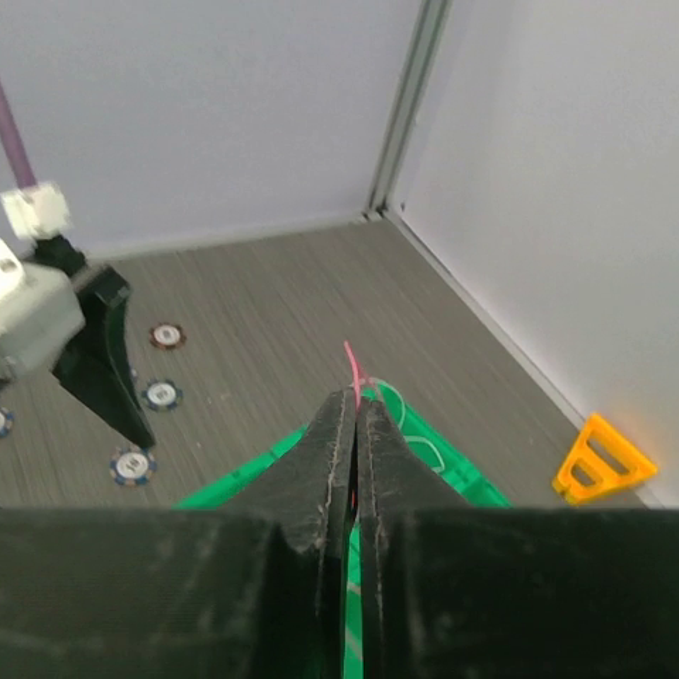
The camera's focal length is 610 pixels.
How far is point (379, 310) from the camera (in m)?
0.803
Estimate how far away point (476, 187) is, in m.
0.837
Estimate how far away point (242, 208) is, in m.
0.892
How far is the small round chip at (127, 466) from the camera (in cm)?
53.2
